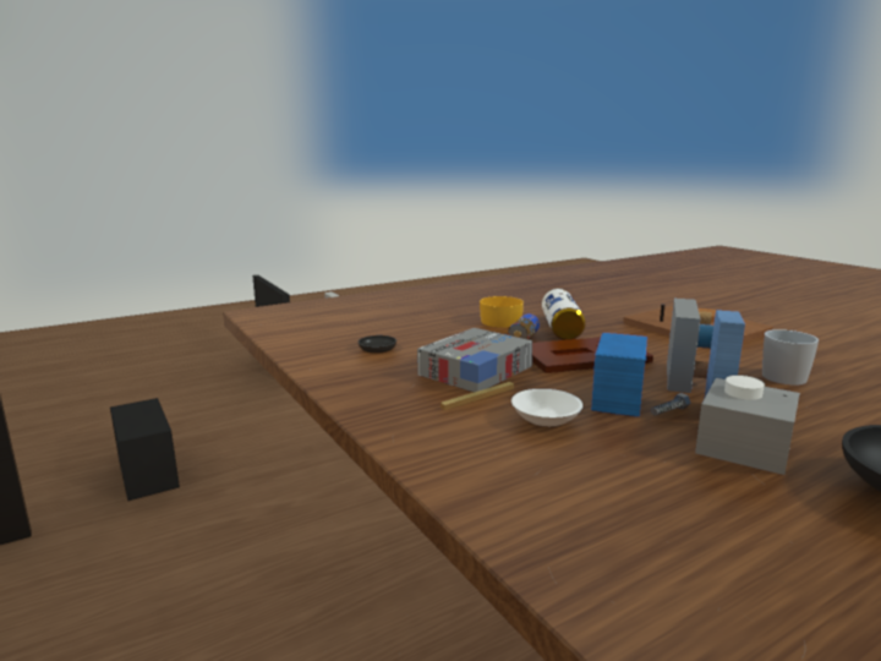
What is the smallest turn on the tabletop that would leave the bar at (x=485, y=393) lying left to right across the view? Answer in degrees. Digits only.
37
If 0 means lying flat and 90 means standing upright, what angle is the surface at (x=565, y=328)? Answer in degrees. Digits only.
90
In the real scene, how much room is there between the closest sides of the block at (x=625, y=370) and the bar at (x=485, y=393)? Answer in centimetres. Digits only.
9.8
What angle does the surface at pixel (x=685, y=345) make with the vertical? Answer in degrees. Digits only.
0
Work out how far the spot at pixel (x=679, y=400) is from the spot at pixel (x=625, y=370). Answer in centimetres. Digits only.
8.3
